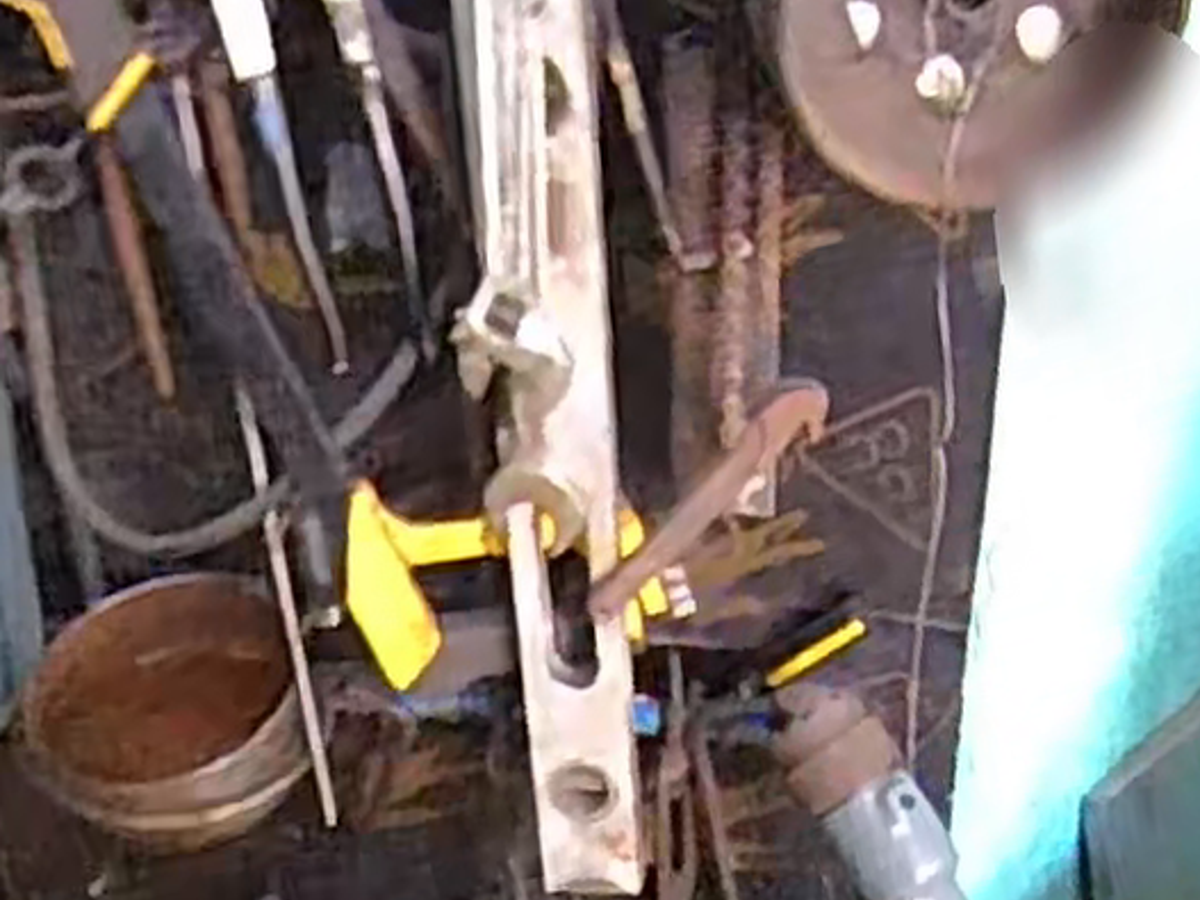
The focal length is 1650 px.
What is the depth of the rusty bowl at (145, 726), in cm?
87.8
